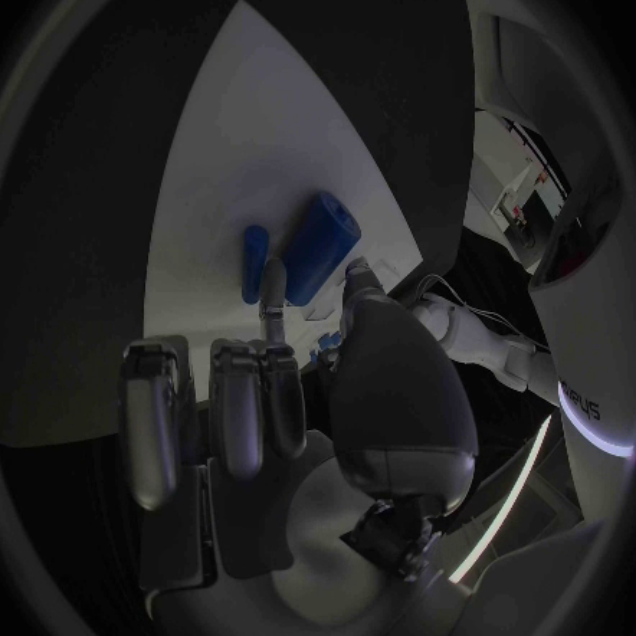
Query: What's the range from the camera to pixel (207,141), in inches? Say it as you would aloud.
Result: Two inches
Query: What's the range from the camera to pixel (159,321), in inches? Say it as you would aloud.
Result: Four inches
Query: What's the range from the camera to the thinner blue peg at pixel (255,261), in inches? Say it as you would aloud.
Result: Four inches
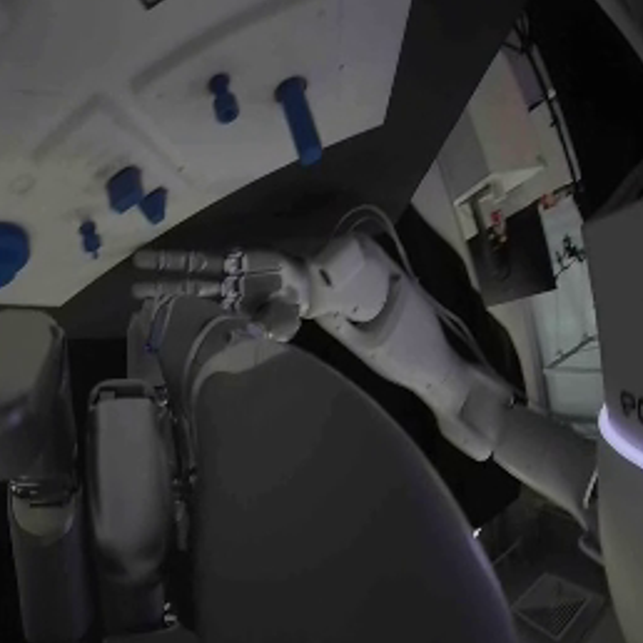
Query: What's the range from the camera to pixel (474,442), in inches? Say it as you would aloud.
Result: Nineteen inches
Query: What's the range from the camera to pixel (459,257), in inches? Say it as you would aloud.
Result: Fifty-nine inches
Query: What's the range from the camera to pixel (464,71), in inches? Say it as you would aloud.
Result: Ten inches
